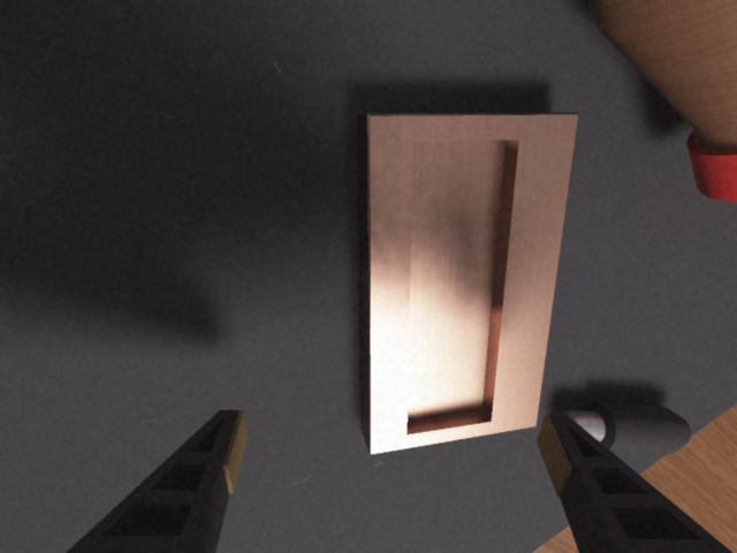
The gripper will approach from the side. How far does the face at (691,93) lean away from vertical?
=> approximately 7 degrees
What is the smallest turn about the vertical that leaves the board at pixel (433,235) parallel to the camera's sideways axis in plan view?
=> approximately 90 degrees
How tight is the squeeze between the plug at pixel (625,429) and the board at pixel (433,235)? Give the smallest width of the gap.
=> approximately 1.4 cm
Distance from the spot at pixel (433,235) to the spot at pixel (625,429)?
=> approximately 9.7 cm
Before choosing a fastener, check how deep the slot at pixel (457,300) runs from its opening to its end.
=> approximately 0.7 cm
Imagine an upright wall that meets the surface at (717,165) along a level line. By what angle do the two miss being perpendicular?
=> approximately 83 degrees
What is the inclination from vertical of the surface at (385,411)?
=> approximately 90 degrees
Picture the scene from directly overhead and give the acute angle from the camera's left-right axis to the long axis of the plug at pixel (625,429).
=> approximately 12 degrees
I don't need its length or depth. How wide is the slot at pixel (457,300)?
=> approximately 2.8 cm
